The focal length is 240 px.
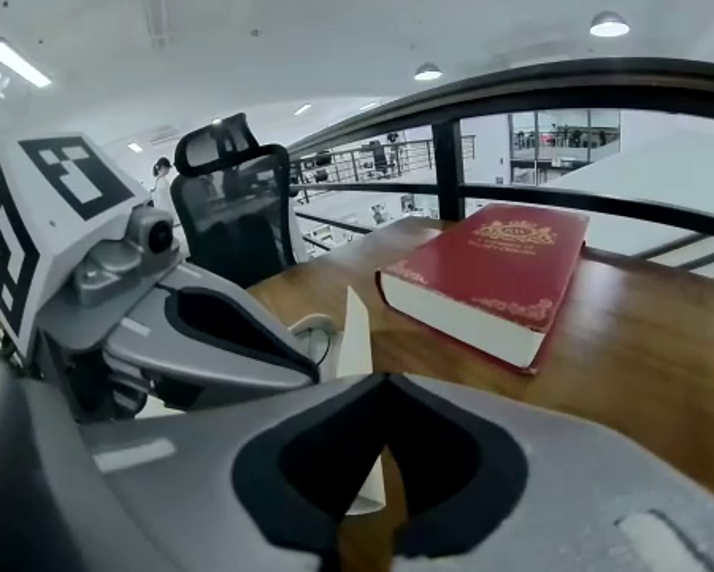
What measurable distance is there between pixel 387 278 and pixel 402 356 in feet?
0.258

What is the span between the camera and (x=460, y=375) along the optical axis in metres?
0.170

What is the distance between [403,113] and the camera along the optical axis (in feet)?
1.572

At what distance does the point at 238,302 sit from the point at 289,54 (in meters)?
4.413

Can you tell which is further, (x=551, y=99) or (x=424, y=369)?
(x=551, y=99)

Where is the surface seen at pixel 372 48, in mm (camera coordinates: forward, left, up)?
(2818, -119, 3866)

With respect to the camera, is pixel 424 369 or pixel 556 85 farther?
pixel 556 85

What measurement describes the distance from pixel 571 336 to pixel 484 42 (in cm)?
545.2

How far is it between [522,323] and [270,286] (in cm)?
34.8

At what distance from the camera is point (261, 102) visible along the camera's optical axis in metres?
3.501

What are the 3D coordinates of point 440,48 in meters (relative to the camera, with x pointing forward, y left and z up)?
(2.851, -1.355, 4.189)

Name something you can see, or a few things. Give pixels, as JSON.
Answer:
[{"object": "dark curved railing", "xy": [641, 73]}]

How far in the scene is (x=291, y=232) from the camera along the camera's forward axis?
828 millimetres

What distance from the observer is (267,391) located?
10.7 cm

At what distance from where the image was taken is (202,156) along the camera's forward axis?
28.95 inches

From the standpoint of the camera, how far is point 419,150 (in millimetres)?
4932

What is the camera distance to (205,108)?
3234 mm

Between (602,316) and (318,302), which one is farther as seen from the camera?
(318,302)
